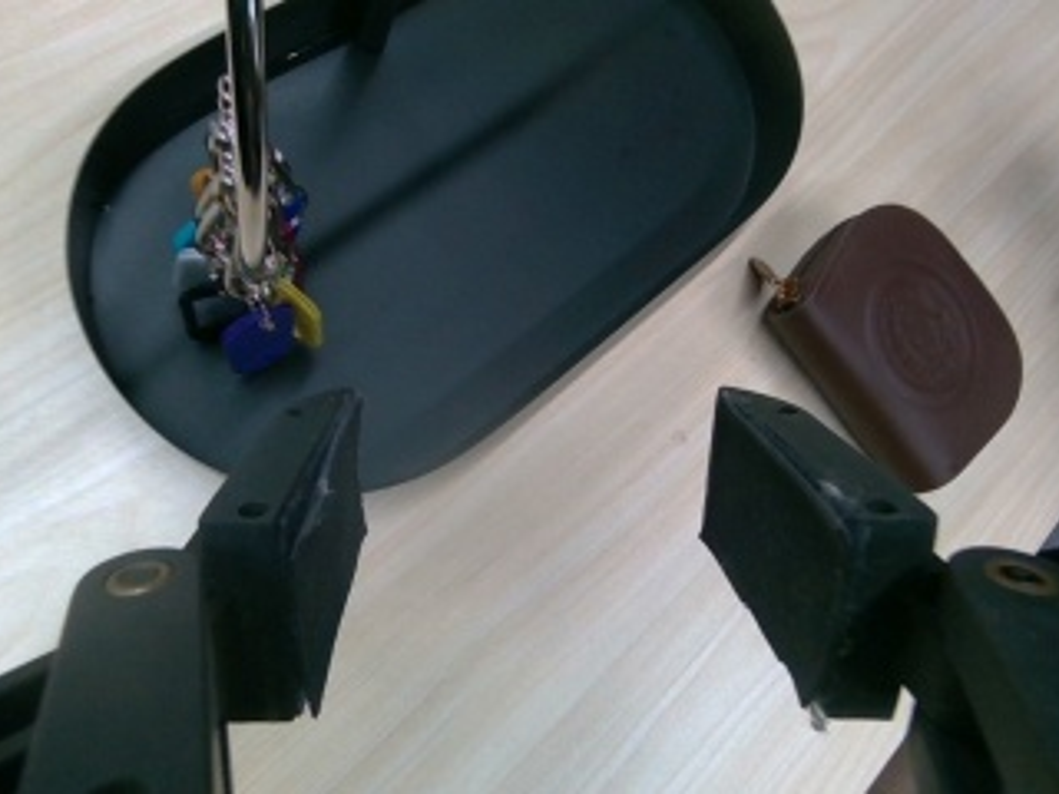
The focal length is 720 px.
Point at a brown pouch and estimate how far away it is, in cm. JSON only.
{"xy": [881, 315], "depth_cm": 28.0}
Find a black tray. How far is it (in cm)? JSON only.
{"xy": [531, 157], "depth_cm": 28.2}
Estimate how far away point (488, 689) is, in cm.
24.2
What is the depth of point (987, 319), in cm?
29.8
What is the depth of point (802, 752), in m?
0.270
